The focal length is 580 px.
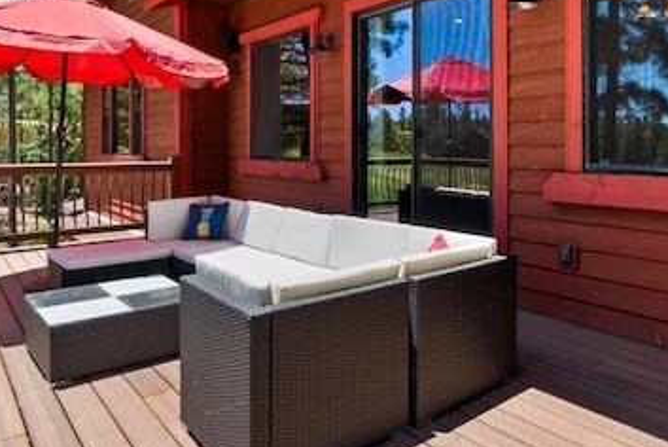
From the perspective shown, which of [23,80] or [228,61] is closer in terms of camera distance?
[228,61]

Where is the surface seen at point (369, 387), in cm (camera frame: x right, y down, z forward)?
(14, 57, 212)

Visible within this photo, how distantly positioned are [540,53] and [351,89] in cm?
204

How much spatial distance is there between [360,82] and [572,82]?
7.35ft

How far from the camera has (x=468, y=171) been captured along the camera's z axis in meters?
4.07

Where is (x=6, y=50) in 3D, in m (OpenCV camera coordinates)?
(-2.30, -1.27, 4.48)

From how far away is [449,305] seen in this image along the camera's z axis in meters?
2.31

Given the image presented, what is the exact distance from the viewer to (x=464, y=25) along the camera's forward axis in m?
3.96

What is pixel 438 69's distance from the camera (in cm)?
427

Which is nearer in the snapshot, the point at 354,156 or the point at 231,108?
the point at 354,156

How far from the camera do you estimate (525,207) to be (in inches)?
140

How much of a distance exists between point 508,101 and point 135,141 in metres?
6.72

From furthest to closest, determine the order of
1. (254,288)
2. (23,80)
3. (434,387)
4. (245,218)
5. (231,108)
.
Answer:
(23,80) → (231,108) → (245,218) → (434,387) → (254,288)

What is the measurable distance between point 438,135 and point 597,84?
1457mm

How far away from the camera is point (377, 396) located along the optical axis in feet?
7.05

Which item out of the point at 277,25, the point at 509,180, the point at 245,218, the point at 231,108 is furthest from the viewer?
the point at 231,108

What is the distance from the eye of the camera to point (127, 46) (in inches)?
137

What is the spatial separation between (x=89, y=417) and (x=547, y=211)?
2547 mm

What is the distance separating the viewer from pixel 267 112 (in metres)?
6.43

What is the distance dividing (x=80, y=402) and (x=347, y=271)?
1335 mm

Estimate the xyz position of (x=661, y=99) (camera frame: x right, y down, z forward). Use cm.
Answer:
(173, -65, 276)

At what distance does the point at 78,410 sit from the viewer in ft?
8.61

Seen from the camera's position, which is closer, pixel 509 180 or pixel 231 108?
pixel 509 180
